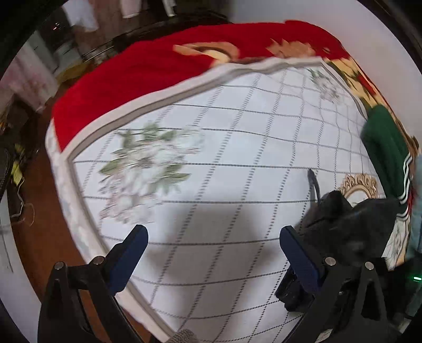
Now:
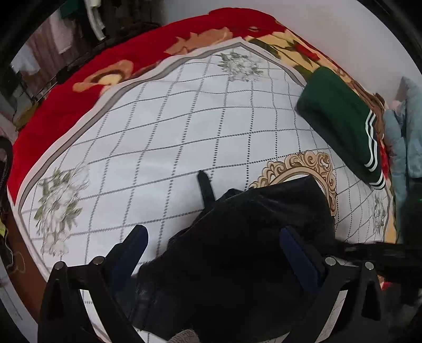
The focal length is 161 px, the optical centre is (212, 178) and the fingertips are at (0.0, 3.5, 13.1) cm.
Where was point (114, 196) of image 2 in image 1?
[232, 169]
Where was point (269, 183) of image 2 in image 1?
[346, 191]
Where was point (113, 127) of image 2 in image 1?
[228, 102]
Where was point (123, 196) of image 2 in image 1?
[241, 172]
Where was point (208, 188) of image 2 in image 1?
[314, 184]
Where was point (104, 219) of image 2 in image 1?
[219, 191]
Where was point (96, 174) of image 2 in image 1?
[212, 143]
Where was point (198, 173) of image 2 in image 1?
[308, 169]
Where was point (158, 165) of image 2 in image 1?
[277, 153]
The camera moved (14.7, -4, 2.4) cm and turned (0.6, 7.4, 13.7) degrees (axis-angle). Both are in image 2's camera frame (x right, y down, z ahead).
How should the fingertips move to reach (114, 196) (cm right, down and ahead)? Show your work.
Same point in image 1: (232, 169)
Lens distortion: too large to triangulate
Estimated depth ≈ 21.1 cm
Right of the camera ≈ -14.9 cm
Down from the camera ≈ 2.7 cm
From the fingertips = (right, down, depth) - fingertips = (-14.9, 2.7, 21.1) - (0.0, 3.5, 13.1) = (-14.9, -0.8, 8.0) cm
Would the fingertips close on that exact spot? no
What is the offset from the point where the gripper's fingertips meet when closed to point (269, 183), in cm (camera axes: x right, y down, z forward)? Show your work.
Same point in image 1: (346, 191)
Lens distortion: too large to triangulate
Estimated depth ≈ 26.5 cm
Right of the camera ≈ 9.8 cm
Down from the camera ≈ 0.8 cm
From the fingertips = (right, down, depth) - fingertips = (9.8, 0.8, 26.5) - (0.0, 3.5, 13.1) = (9.8, -2.7, 13.4) cm
Would the fingertips close on that exact spot? no
